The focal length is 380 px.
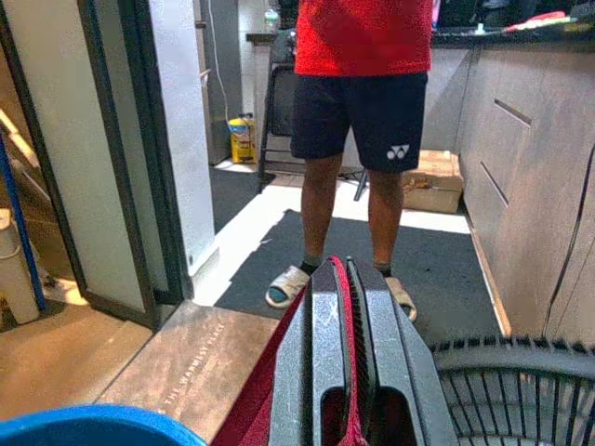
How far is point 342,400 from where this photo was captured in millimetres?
69

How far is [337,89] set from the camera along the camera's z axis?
945 mm

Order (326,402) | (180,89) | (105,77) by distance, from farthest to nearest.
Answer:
1. (180,89)
2. (105,77)
3. (326,402)

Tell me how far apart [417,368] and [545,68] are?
45.76 inches

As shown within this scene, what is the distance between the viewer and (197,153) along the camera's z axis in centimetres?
113.6

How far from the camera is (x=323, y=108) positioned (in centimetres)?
96.7

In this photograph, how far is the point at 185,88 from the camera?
3.392 ft

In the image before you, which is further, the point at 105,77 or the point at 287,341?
the point at 105,77

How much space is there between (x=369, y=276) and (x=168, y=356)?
1.024 m

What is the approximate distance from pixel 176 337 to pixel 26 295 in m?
0.491

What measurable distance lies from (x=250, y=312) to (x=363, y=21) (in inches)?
32.98

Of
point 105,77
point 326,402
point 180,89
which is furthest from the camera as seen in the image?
point 180,89

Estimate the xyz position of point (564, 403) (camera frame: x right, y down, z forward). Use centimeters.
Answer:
(15.2, 10.7, 21.5)

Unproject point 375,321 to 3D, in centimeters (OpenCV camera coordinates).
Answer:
(1.6, 2.2, 7.9)

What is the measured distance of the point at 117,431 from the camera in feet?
0.995

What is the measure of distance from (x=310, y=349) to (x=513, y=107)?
133.9cm

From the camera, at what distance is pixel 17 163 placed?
1092mm

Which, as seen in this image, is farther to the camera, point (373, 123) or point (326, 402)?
point (373, 123)

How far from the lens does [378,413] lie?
0.069 metres

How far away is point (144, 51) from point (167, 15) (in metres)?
0.136

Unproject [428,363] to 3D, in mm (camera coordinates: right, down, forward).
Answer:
(25, 29, 73)

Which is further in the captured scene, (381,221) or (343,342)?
(381,221)

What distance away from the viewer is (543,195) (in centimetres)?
89.6
